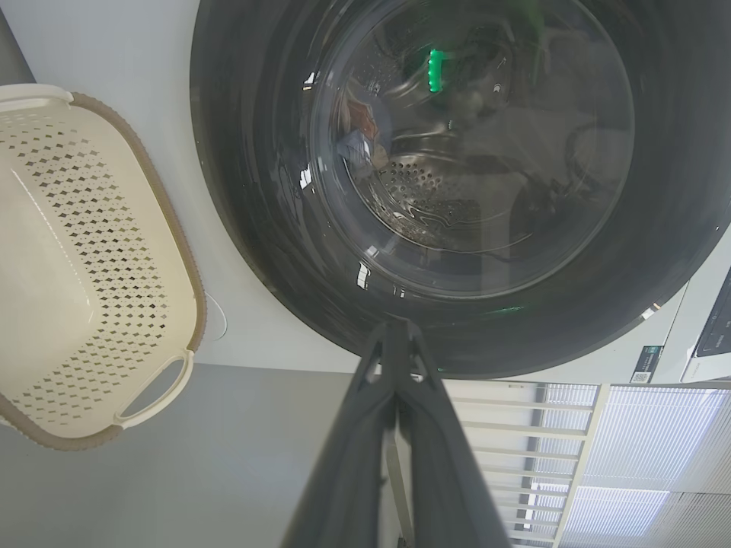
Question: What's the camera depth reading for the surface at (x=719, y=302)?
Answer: I'd say 33.8 centimetres.

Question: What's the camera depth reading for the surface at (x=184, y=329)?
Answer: I'd say 47.6 centimetres.

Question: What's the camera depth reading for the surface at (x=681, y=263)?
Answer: I'd say 28.9 centimetres.

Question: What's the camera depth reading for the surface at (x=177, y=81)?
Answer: I'd say 36.1 centimetres.

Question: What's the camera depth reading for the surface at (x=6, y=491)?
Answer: I'd say 39.3 centimetres.

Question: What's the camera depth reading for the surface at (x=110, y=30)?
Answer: I'd say 35.2 centimetres.

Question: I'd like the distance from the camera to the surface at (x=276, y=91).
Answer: Roughly 32.5 centimetres.

